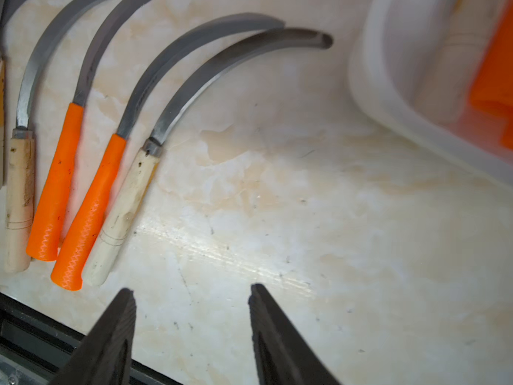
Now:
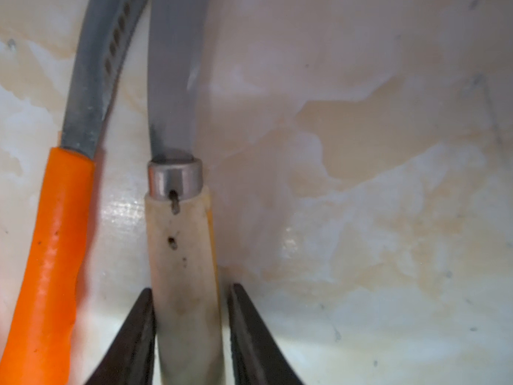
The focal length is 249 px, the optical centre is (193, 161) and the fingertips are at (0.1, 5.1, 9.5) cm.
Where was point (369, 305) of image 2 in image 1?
[225, 217]
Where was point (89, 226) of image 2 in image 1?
[119, 164]
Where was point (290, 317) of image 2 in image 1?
[193, 220]
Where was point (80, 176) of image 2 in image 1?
[120, 144]
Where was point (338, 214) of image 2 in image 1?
[212, 174]
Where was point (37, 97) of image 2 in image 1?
[111, 115]
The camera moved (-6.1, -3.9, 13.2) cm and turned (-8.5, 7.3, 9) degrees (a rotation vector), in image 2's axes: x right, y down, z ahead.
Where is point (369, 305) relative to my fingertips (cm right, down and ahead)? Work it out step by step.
In image 1: (225, 217)
Lens distortion: small
Without the rotation = (225, 217) rotated by (8.5, -7.3, -9) degrees = (198, 176)
Disparity in x = 198 - 369 = -171 px
Pixels from centre = 198 - 193 = 5 px
Depth = (focal length * move right - pixels from centre * move ahead) / disparity = (249 * (-6.1) - 5 * 13.2) / (-171) = (-1518.9 - 66) / (-171) = -1584.9 / (-171) = 9.3 cm
Right of the camera ~ 6.6 cm
Down from the camera ~ 5.0 cm
Offset = (right, down, depth) - fingertips = (6.6, 5.0, 9.3) - (0.1, 5.1, 9.5) = (6.5, -0.1, -0.2) cm
Between the fingers? no
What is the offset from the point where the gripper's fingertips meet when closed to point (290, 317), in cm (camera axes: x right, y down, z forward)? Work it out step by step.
In image 1: (193, 220)
Lens distortion: small
Without the rotation = (193, 220) rotated by (8.5, -7.3, -9) degrees = (168, 184)
Disparity in y = 184 - 317 = -133 px
Pixels from centre = 184 - 161 = 23 px
Depth = (focal length * move down - pixels from centre * move ahead) / disparity = (249 * (-3.9) - 23 * 13.2) / (-133) = (-971.1 - 303.6) / (-133) = -1274.7 / (-133) = 9.6 cm
Right of the camera ~ 3.8 cm
Down from the camera ~ 5.6 cm
Offset = (right, down, depth) - fingertips = (3.8, 5.6, 9.6) - (0.1, 5.1, 9.5) = (3.7, 0.5, 0.1) cm
Between the fingers? maybe
